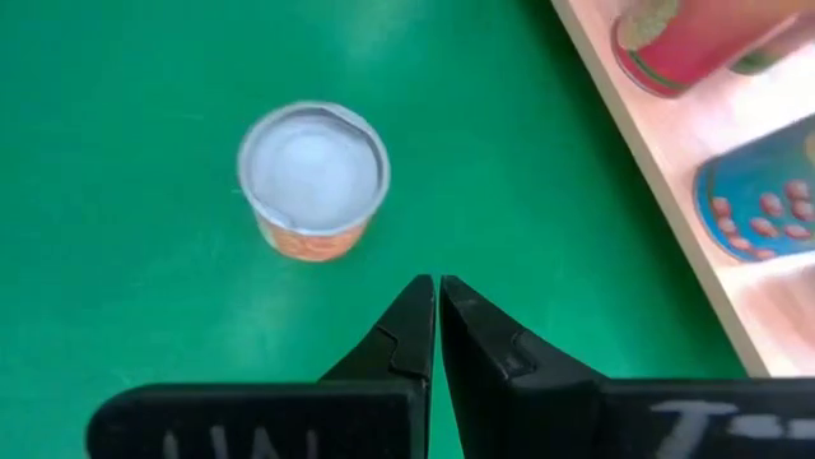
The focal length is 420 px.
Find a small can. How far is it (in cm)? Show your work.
Location: (312, 154)
Edge pixels: (253, 207), (385, 148)
Apparent span = sqrt((385 - 253)**2 + (207 - 148)**2) = 145 px
Real span ~ 6.3 cm
Distance from the camera = focal length * real span / apparent span = 420 * 6.3 / 145 = 18.2 cm
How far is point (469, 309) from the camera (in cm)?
8.4
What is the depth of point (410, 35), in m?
0.282
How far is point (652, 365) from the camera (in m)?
0.252
